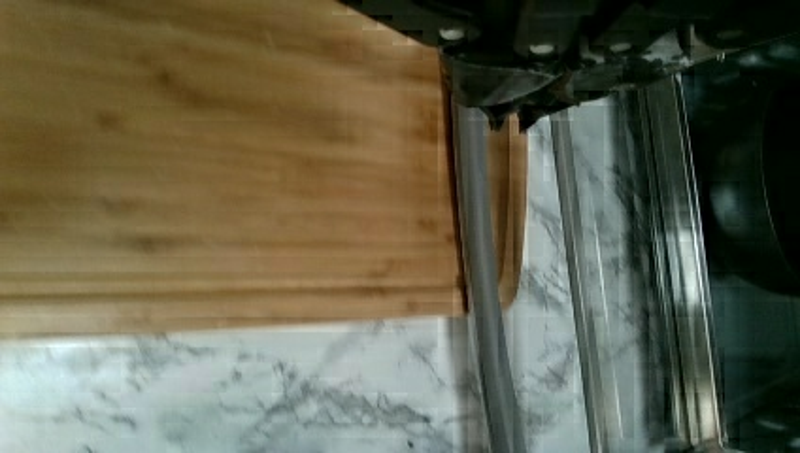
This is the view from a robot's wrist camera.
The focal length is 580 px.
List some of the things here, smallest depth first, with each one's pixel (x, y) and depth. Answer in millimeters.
- wooden cutting board: [166, 165], 247 mm
- black pot: [751, 180], 386 mm

